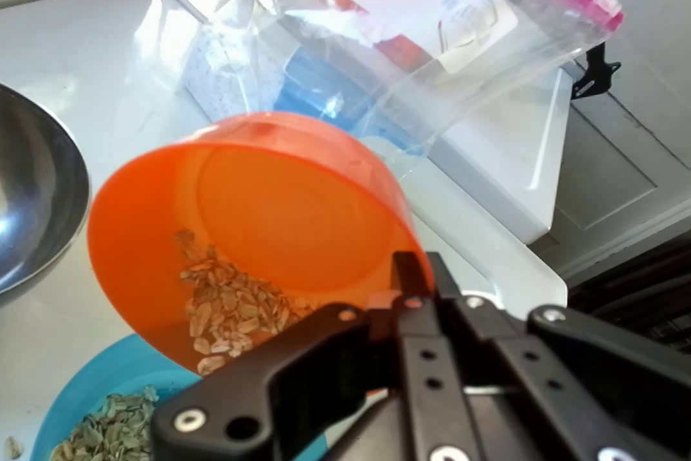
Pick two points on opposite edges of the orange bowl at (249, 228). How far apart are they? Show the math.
Real size ≈ 10.6 cm
Edge pixels: (105, 292), (390, 173)
Size in the image = sqrt((390 - 105)^2 + (292 - 173)^2) = 309 px
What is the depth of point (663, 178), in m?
1.263
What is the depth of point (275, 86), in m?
0.335
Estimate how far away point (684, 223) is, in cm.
125.9
